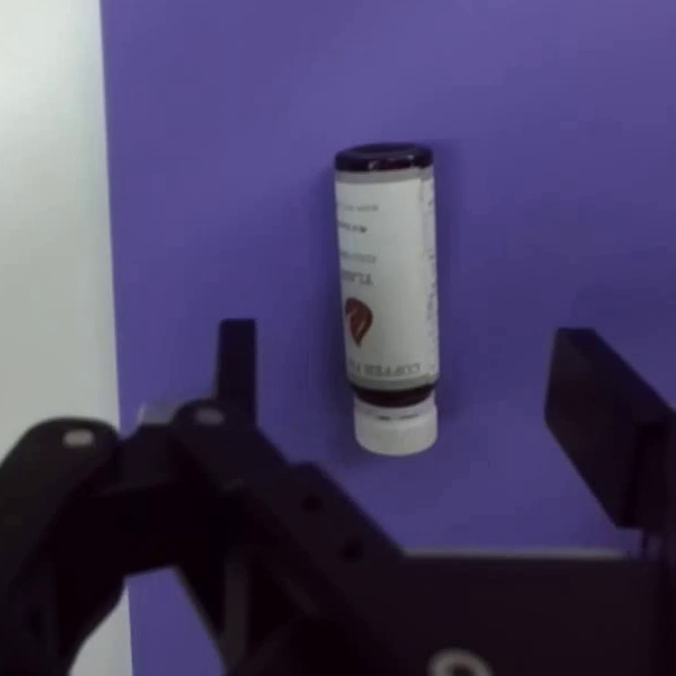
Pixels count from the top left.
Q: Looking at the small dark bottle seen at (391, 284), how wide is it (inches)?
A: 1.0 inches.
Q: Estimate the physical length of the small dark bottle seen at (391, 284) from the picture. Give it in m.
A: 0.084 metres.
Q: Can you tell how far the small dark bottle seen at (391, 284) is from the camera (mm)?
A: 205 millimetres.
